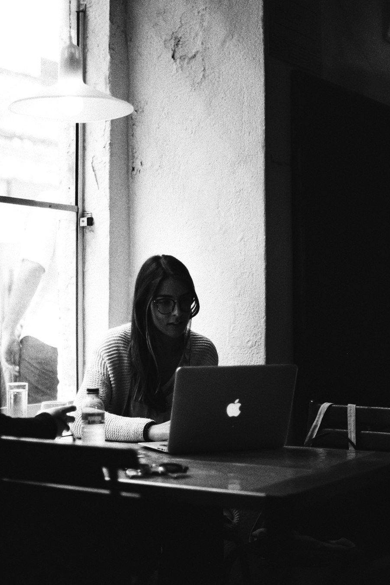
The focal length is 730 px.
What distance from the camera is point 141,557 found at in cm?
220

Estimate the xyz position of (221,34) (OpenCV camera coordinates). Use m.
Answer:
(0.12, -1.17, 3.31)

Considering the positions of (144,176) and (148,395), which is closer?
(148,395)

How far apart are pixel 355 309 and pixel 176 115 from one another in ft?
4.17

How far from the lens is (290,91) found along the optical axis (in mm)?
3306

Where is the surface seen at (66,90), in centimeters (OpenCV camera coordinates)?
(-48, -75, 272)

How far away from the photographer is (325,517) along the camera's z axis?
2.49 meters

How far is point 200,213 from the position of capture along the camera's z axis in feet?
11.2

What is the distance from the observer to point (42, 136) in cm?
356

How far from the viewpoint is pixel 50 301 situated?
362cm

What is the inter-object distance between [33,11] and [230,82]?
1.05 meters

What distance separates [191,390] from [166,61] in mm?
1965

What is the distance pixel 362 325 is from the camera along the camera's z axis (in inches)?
141

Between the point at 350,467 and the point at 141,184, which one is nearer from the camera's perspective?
the point at 350,467

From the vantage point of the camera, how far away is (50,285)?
3.62 metres

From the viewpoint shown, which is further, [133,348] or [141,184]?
[141,184]

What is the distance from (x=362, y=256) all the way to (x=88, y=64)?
5.48 feet

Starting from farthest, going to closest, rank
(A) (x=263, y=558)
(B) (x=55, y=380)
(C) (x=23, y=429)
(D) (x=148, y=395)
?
(B) (x=55, y=380) > (D) (x=148, y=395) > (A) (x=263, y=558) > (C) (x=23, y=429)

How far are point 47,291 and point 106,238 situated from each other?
0.38 metres

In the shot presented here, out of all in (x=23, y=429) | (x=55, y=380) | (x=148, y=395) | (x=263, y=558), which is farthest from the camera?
(x=55, y=380)

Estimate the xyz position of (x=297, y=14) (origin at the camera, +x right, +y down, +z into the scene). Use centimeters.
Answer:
(46, -125, 330)

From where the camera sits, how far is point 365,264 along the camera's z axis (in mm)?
3615

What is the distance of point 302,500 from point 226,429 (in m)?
0.61
